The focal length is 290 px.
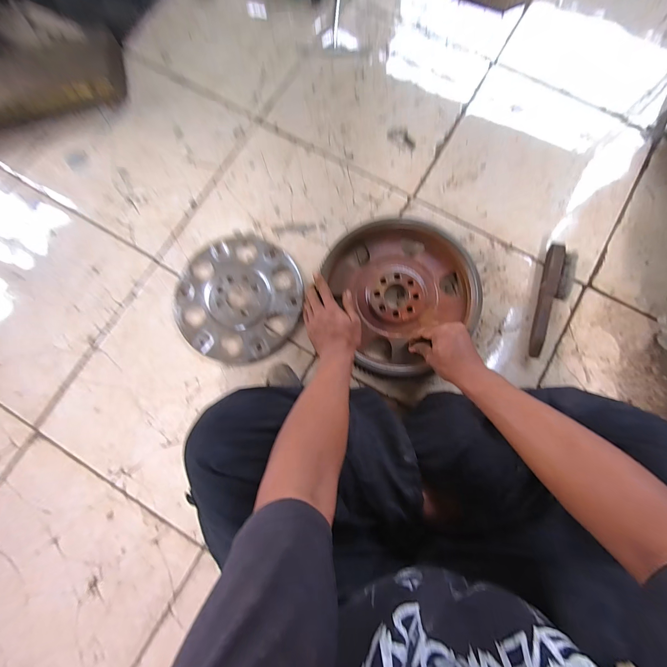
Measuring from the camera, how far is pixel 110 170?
0.675 m

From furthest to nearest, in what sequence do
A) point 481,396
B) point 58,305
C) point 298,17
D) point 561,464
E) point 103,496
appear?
point 298,17 > point 58,305 > point 103,496 > point 481,396 > point 561,464

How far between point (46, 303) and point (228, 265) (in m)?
0.391

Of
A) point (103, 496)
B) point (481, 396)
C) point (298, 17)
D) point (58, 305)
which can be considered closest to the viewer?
point (481, 396)

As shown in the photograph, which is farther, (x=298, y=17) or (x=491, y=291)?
(x=298, y=17)

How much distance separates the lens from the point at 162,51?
713 mm

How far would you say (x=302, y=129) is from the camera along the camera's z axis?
0.682 metres

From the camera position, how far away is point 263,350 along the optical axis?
23.51 inches

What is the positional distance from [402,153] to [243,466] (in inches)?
27.59

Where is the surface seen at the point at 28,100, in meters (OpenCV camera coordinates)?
(-0.679, -0.518, 0.654)

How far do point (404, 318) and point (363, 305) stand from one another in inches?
3.30

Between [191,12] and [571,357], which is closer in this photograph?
[571,357]

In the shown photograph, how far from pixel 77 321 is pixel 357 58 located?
86.6cm

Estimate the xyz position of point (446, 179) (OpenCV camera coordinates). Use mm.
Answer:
(252, -343, 657)

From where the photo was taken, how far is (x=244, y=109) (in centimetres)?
69.0

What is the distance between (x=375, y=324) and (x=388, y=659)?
1.490 ft

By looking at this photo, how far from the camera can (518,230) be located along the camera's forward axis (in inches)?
25.09

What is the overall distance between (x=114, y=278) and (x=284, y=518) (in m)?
0.639

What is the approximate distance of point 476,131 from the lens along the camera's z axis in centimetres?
66.3

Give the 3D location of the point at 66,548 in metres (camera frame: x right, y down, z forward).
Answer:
(-0.486, 0.390, 0.534)

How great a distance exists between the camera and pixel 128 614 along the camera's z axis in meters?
0.510

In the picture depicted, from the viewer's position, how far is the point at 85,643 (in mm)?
503

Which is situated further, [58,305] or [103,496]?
[58,305]
